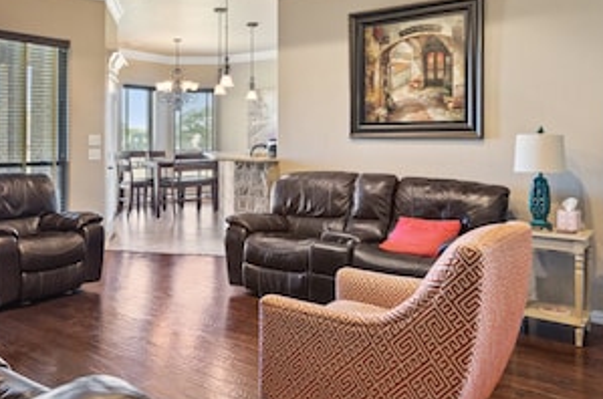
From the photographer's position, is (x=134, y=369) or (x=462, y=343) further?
(x=134, y=369)

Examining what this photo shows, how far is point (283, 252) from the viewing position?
15.4ft

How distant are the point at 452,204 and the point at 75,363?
295 centimetres

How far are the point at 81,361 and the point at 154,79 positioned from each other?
30.2 ft

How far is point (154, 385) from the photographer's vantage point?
10.3ft

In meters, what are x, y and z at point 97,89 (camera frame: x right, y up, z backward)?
(-2.26, 1.22, -6.13)

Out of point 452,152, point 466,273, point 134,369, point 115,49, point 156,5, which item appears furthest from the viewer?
point 115,49

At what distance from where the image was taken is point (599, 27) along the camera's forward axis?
14.6 ft

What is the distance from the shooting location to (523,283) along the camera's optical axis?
104 inches

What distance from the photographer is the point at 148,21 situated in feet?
27.2

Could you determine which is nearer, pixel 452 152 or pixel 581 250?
pixel 581 250

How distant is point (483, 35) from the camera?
486cm

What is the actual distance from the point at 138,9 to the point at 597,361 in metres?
6.29

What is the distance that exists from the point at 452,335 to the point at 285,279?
8.50 feet

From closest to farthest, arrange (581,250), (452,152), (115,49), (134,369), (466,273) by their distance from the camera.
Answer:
(466,273)
(134,369)
(581,250)
(452,152)
(115,49)

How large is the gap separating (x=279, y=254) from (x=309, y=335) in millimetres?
2224

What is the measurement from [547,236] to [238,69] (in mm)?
8892

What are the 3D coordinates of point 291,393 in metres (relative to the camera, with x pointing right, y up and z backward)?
(-0.06, -0.81, -2.59)

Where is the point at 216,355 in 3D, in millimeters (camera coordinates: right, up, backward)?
(-532, -931, -3600)

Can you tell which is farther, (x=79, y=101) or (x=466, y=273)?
(x=79, y=101)

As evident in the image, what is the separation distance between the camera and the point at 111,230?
7439 millimetres

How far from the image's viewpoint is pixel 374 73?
539cm

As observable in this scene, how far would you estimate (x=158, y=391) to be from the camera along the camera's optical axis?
3.07 m
